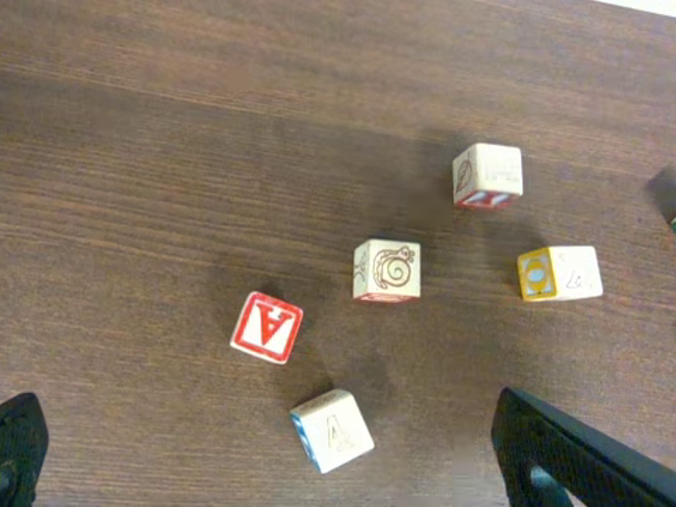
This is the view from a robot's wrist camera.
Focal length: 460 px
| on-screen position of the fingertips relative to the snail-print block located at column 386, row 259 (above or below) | Below |
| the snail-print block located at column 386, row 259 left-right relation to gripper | Right |
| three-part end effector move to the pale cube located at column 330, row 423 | Right by 3.1 centimetres, down by 10.9 centimetres and forward by 10.2 centimetres |
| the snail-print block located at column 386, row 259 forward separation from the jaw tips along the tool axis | 16.0 centimetres |
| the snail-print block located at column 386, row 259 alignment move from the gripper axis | Right by 6.5 centimetres and down by 4.4 centimetres |
